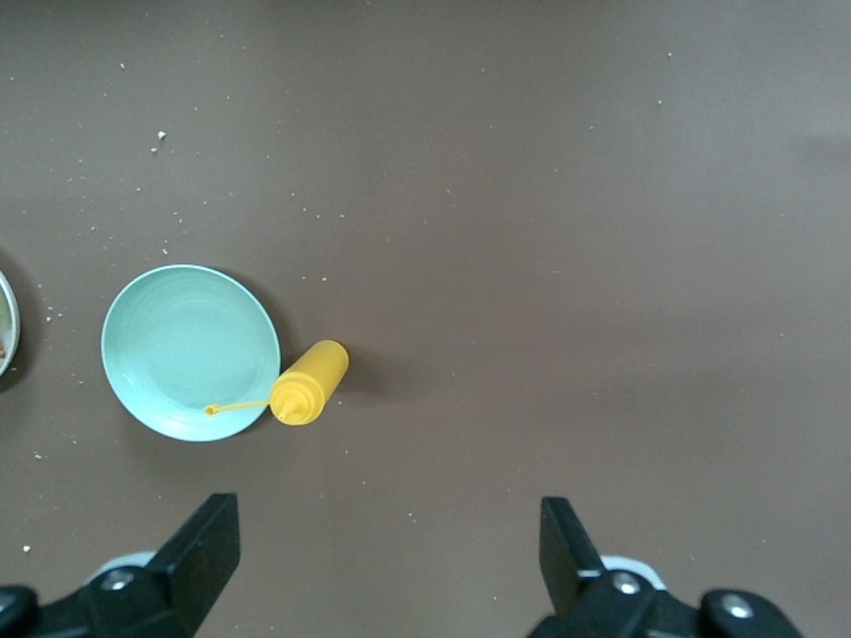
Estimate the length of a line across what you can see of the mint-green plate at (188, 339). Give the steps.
Physical span ≈ 19.5 cm
Edges: (156, 430), (222, 274)
Span in the image = sqrt((222 - 156)^2 + (430 - 274)^2) = 169 px
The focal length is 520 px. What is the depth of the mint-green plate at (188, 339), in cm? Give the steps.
Depth = focal length * physical span / span in the image = 520 * 19.5 / 169 = 60.0 cm
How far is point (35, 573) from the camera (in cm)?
64.0
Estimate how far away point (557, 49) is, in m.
0.52
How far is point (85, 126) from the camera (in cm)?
54.4
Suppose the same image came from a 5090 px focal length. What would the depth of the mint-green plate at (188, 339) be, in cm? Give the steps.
Depth = focal length * physical span / span in the image = 5090 * 19.5 / 169 = 587.3 cm
